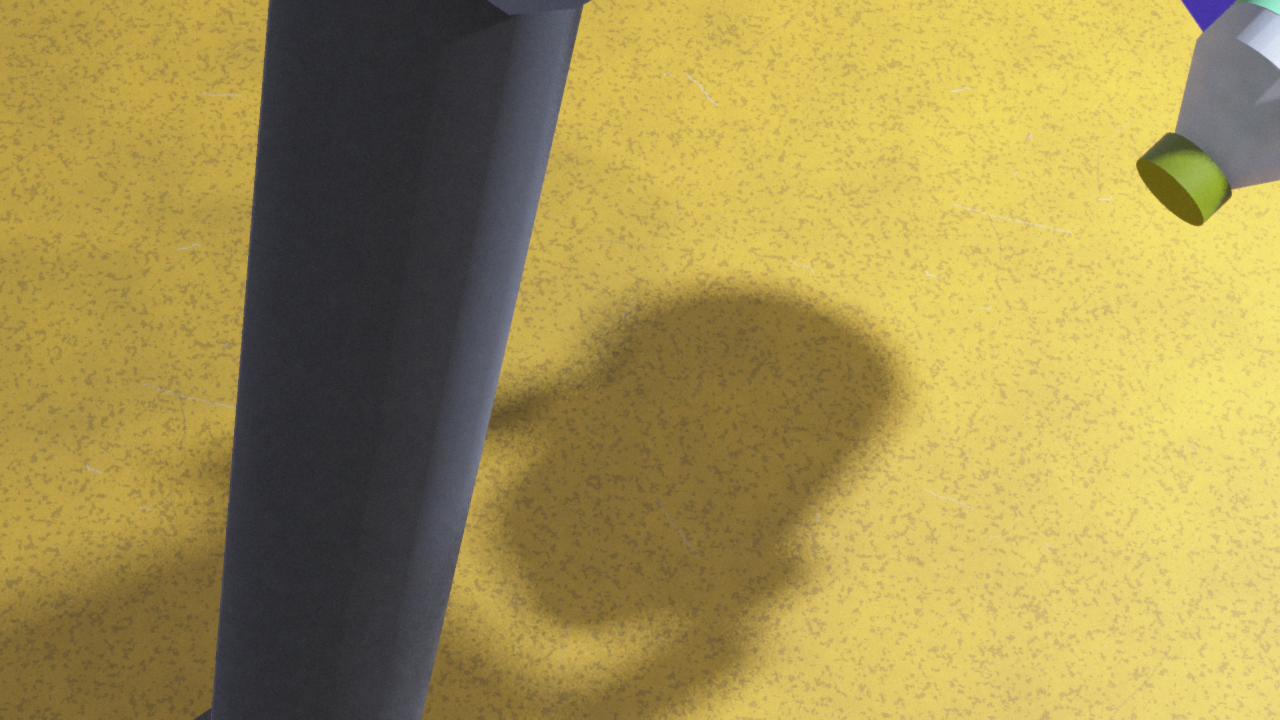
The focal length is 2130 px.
- What's the camera's distance to pixel 443,69?
- Pixel 443,69 is at a depth of 12.6 in.
- If I'm looking through this camera, how far away is pixel 145,625?
- From the viewpoint of this photo, pixel 145,625 is 30.5 in away.
- For pixel 851,238 and pixel 263,182, how much farther from the camera is the first?
- Depth-wise, pixel 851,238 exceeds pixel 263,182 by 22.1 in.
- What's the 3D distance pixel 1125,164 to pixel 183,214?
- As the crow flies, pixel 1125,164 to pixel 183,214 is 16.5 in.
- Looking at this photo, what's the depth of pixel 1125,164?
- From where the picture was taken, pixel 1125,164 is about 38.0 in away.
- What's the straight distance from pixel 263,182 over to pixel 145,625?
- The distance from pixel 263,182 to pixel 145,625 is 17.7 in.
- Camera-to-pixel 348,611 range?
- Measured from the camera, pixel 348,611 is 17.0 in away.
- Say the depth of pixel 183,214.
- In camera coordinates, pixel 183,214 has a depth of 34.9 in.
